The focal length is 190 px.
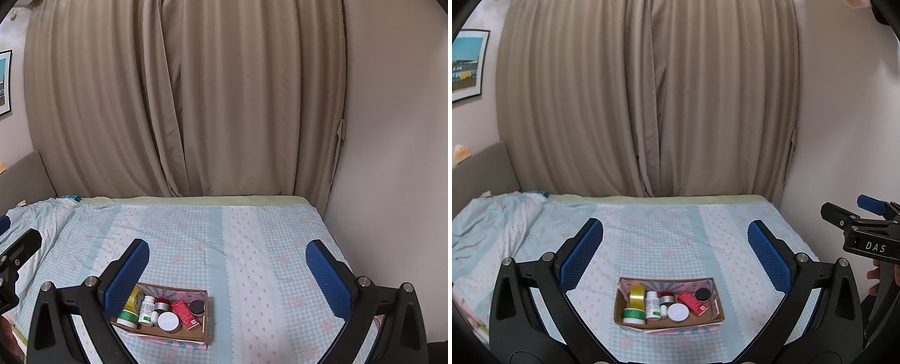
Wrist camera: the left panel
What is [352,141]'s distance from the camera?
2.441 ft

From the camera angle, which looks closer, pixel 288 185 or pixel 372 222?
pixel 372 222

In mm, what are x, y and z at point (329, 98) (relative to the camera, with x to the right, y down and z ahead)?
(537, -434, 764)

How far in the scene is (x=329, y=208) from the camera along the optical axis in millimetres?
980

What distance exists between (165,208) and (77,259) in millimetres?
536

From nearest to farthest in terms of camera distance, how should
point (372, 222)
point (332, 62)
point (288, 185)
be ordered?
point (372, 222)
point (332, 62)
point (288, 185)

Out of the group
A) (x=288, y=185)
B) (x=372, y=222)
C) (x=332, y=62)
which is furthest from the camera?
(x=288, y=185)

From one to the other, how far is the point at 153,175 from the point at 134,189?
162 mm

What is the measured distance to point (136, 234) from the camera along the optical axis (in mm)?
768

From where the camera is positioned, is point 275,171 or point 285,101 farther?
point 275,171

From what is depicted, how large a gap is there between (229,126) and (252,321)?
0.802 m

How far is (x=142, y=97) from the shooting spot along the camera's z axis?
2.549 feet

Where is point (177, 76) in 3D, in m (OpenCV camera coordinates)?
(-0.226, -0.517, 0.785)

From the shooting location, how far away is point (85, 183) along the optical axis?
102.5cm

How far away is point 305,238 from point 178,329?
61.7 centimetres

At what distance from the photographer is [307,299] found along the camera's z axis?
48.1cm

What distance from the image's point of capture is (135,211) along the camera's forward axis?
2.972ft

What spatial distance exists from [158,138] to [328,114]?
0.871 m

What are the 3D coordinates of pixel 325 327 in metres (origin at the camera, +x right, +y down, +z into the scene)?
(0.313, 0.445, 0.373)

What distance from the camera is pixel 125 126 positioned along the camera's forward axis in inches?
33.03

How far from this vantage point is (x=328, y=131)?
0.843m

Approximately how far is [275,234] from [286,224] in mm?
87

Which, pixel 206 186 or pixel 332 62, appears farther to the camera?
pixel 206 186
